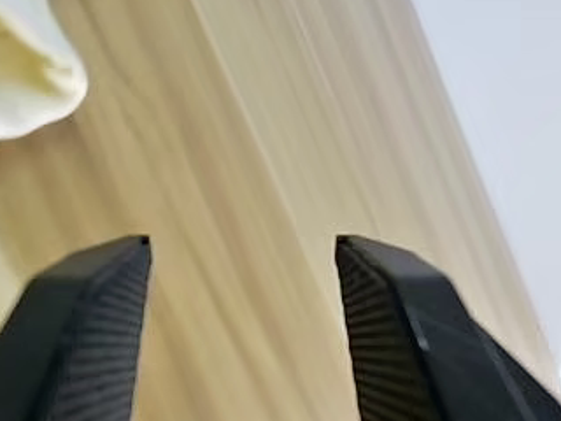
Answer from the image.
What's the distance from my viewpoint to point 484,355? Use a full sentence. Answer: Point 484,355 appears at a camera distance of 6.8 cm.
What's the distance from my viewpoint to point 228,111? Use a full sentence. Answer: Point 228,111 appears at a camera distance of 26.1 cm.
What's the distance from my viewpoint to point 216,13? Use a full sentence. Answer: Point 216,13 appears at a camera distance of 27.2 cm.
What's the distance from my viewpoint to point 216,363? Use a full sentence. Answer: Point 216,363 appears at a camera distance of 21.3 cm.
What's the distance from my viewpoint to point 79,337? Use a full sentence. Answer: Point 79,337 appears at a camera distance of 6.3 cm.
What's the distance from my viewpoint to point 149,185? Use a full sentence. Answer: Point 149,185 appears at a camera distance of 20.7 cm.
